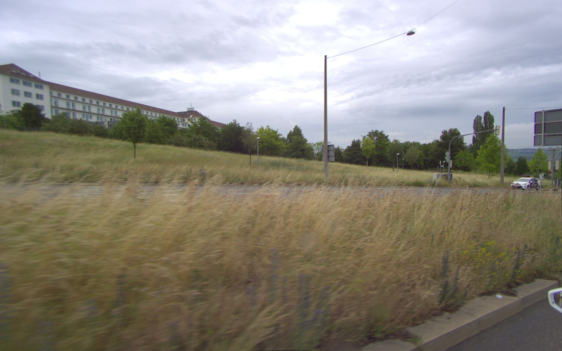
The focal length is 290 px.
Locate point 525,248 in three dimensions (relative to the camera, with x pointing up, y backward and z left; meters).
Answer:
(-1.09, -4.58, -3.84)

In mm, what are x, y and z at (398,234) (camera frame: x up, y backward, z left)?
(-969, -5077, -2038)

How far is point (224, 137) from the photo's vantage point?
78091 mm

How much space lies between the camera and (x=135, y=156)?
96.4 ft

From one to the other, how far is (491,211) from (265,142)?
6560 centimetres

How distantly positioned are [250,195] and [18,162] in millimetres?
24745

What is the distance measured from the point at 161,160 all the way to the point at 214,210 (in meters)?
31.2

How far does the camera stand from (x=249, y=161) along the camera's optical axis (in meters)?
37.2

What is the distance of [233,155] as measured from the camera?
4471 cm

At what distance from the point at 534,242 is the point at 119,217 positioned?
688 cm

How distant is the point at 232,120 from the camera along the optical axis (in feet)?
253

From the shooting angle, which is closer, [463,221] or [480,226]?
[480,226]

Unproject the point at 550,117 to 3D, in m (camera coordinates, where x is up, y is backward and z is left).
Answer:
(2.60, -12.93, -11.98)

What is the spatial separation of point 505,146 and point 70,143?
205 feet

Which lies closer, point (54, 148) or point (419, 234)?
point (419, 234)

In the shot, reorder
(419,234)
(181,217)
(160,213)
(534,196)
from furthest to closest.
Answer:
1. (534,196)
2. (419,234)
3. (160,213)
4. (181,217)

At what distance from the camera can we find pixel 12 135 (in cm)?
3247

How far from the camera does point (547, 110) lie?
12982 millimetres

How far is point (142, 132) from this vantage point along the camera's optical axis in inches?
1148

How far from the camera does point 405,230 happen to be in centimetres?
499

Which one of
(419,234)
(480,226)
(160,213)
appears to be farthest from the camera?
(480,226)

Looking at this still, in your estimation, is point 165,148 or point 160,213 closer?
point 160,213

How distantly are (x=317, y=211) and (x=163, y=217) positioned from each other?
8.16ft
